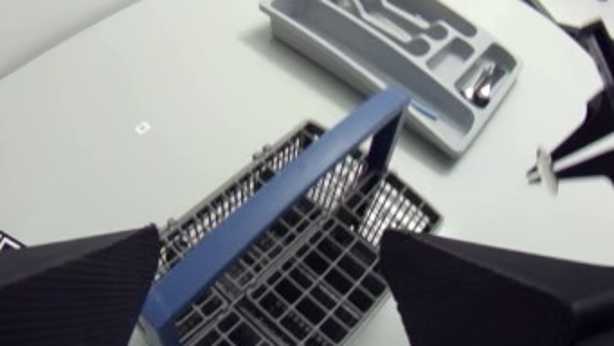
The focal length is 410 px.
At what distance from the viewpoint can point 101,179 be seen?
0.430 metres

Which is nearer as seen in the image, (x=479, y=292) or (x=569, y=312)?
(x=569, y=312)

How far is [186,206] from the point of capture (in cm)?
42.8

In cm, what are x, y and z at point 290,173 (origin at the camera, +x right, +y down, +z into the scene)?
(-0.8, 0.0, 20.1)

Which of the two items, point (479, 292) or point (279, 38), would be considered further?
point (279, 38)

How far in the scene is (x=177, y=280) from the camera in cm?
17.0

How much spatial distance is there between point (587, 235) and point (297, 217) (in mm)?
428

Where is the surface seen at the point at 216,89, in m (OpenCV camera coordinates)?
(-0.121, -0.113, 0.533)

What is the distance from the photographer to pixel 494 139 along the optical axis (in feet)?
1.769

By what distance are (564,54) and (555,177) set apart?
0.646 metres

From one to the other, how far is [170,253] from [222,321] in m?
0.066

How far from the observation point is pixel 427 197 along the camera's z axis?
0.470 metres

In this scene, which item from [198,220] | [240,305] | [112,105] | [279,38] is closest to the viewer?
[240,305]

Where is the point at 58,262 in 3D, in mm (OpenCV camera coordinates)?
(-42, 17, 60)

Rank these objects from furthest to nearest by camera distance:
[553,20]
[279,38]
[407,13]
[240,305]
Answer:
[553,20] > [407,13] > [279,38] > [240,305]

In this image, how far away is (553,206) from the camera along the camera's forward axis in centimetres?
48.2

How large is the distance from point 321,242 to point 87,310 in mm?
230

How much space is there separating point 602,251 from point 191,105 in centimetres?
59.7

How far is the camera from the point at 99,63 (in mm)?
541

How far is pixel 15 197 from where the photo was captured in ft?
1.305

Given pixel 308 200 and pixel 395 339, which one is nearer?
pixel 308 200

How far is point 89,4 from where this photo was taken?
1.898ft

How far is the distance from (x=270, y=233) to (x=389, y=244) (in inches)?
7.78
